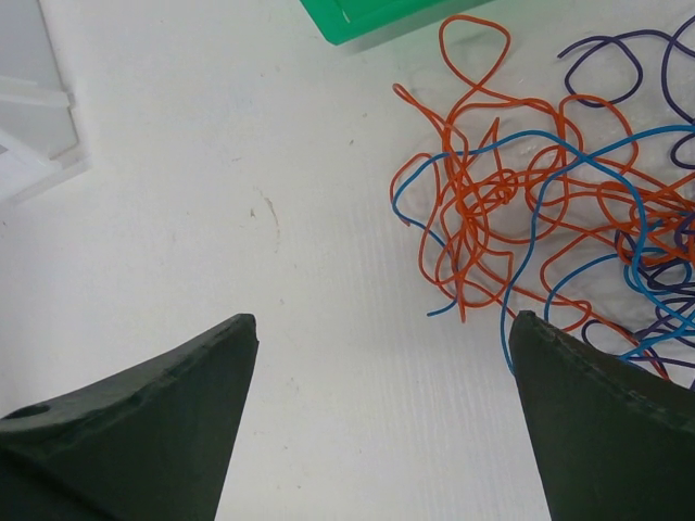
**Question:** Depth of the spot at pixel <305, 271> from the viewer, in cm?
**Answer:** 29.7 centimetres

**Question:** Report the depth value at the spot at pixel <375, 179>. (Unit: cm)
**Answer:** 26.3 centimetres

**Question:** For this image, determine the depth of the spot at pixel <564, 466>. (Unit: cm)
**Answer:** 10.1 centimetres

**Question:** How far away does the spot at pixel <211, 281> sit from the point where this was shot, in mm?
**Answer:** 340 millimetres

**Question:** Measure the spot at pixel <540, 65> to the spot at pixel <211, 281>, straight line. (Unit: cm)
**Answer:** 25.1 centimetres

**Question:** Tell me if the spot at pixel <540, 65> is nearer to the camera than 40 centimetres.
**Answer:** yes

